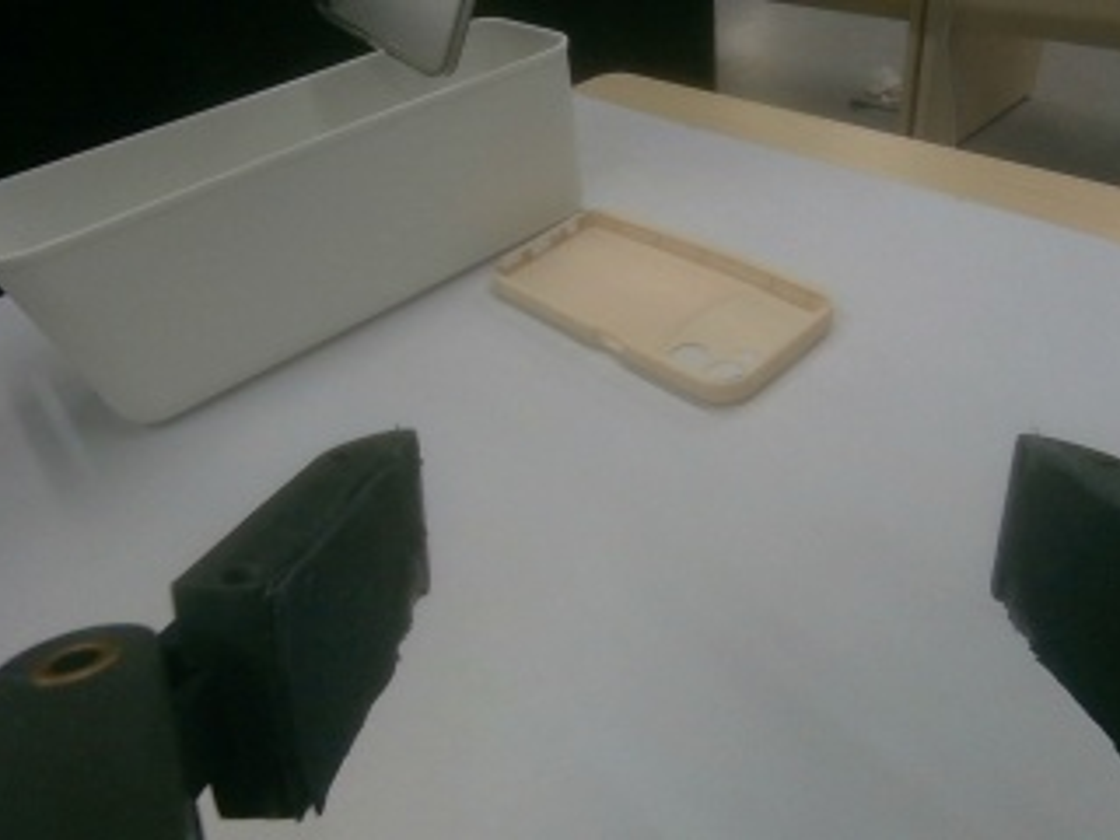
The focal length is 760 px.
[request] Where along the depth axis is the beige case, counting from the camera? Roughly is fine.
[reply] 37 centimetres
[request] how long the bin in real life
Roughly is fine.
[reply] 26 centimetres
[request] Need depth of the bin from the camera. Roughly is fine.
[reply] 33 centimetres
